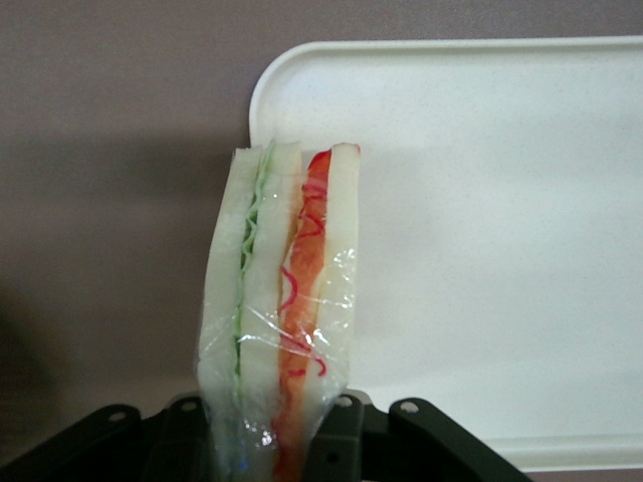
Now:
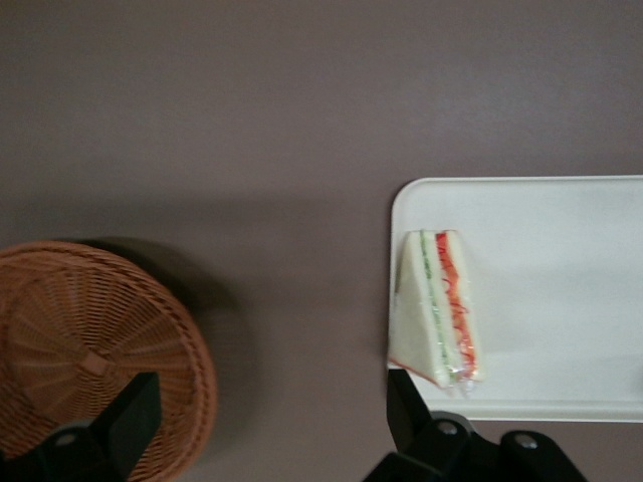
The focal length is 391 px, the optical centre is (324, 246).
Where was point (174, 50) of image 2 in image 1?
out of view
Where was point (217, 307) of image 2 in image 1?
out of view
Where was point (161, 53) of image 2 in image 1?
out of view
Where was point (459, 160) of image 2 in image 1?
[380, 1]
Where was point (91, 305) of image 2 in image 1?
out of view
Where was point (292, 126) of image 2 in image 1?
out of view
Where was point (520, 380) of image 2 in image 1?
[492, 409]
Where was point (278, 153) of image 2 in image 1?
out of view
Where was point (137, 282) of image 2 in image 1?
out of view
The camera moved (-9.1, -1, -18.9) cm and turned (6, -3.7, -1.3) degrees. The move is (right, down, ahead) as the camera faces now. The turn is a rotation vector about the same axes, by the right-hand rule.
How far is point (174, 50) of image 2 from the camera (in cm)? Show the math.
Same point in image 1: out of view, so can't triangulate
Depth by eye ~ 37.0 cm
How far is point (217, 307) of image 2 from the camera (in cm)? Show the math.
Same point in image 1: out of view, so can't triangulate
Depth by eye ~ 42.8 cm
